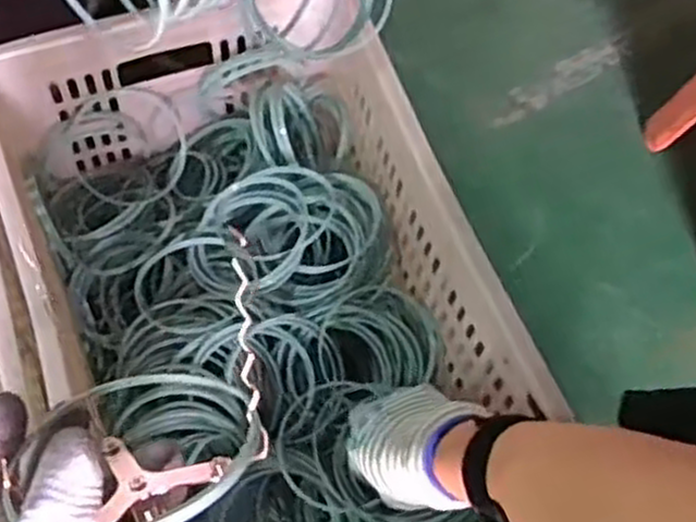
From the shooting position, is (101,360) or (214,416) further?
(101,360)

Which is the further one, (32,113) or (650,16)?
(650,16)

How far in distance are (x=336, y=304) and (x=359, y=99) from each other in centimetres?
20.6

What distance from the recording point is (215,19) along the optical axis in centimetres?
81.6

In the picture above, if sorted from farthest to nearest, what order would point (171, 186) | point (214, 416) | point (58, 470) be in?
point (171, 186)
point (214, 416)
point (58, 470)

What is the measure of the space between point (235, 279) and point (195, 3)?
280 millimetres

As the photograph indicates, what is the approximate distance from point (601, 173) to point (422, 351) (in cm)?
38.6

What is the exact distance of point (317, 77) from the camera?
894 mm

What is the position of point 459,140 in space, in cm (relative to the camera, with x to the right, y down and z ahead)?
(13.3, -14.5, 105.9)

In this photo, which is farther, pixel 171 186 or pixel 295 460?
pixel 171 186

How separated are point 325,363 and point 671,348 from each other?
42.2cm

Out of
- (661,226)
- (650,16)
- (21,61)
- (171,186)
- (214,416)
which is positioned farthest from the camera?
(650,16)

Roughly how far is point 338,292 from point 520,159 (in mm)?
394

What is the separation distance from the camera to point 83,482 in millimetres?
278

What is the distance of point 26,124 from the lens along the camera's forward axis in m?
0.795

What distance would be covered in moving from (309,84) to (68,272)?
1.042 feet

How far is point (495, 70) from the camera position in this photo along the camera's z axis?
1124mm

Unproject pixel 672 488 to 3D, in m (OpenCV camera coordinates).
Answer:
(0.136, 0.097, 0.355)

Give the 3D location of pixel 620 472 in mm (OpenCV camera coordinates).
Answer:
(124, 97, 384)

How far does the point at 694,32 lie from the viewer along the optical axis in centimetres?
120.6

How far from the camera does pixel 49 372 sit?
0.599 m

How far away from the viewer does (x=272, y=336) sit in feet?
2.382

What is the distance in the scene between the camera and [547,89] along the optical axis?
1127mm
